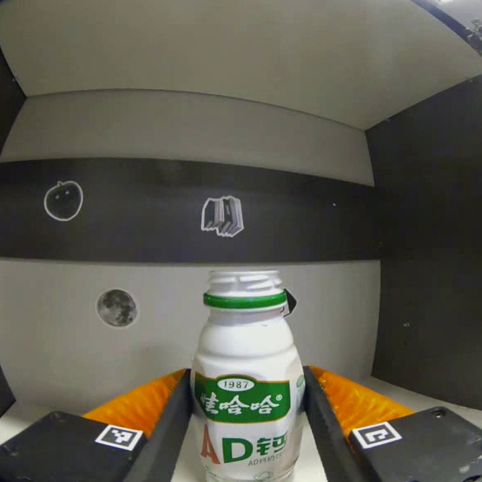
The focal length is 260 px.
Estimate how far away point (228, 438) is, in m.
0.094
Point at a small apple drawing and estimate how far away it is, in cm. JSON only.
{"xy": [63, 200], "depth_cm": 21.2}
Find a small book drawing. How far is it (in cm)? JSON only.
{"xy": [222, 217], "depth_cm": 26.3}
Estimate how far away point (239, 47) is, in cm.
19.3
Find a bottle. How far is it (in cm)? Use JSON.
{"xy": [245, 394], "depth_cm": 9.7}
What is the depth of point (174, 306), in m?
0.243
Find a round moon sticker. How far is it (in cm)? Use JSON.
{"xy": [117, 308], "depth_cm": 22.6}
